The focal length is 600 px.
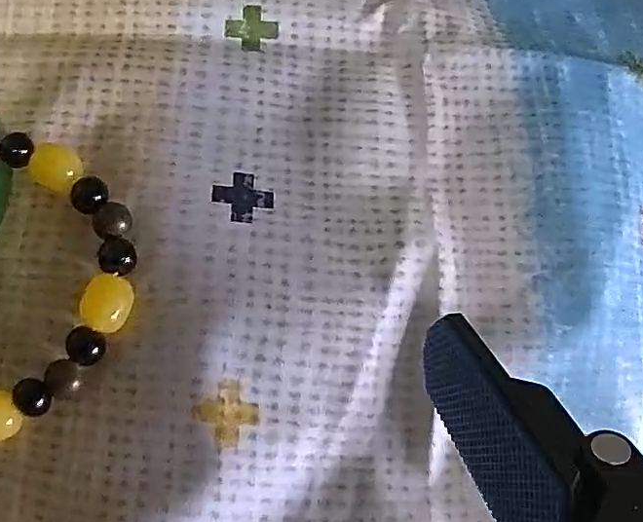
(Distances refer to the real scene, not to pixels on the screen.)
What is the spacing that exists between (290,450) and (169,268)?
5.5 cm

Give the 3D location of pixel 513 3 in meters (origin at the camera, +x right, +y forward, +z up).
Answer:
(0.074, 0.198, 0.090)

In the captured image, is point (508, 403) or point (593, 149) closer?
point (508, 403)

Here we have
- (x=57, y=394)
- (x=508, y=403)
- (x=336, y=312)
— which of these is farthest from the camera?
(x=336, y=312)

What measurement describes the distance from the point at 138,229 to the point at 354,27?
9.4 centimetres

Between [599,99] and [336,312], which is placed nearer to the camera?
[336,312]

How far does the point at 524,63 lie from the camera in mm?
185

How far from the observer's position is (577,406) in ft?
0.514

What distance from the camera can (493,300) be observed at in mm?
161

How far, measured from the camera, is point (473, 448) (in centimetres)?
9.9

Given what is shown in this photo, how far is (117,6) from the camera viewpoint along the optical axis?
172 mm

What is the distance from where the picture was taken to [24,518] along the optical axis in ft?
0.399

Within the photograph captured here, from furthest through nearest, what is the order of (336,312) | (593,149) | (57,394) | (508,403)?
(593,149)
(336,312)
(57,394)
(508,403)

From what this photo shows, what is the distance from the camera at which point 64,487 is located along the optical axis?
0.414ft

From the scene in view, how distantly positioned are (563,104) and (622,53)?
47mm

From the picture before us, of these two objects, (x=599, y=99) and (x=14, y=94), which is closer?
(x=14, y=94)

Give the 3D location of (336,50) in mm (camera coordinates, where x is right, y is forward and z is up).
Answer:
(6, 177, 64)

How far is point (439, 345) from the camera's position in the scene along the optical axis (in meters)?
0.115

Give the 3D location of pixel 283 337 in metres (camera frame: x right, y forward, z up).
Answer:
(-0.009, 0.147, -0.019)

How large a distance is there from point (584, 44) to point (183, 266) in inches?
6.35

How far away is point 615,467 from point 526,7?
176mm

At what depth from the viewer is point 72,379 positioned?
13.2 centimetres

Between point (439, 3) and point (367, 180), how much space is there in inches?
2.99
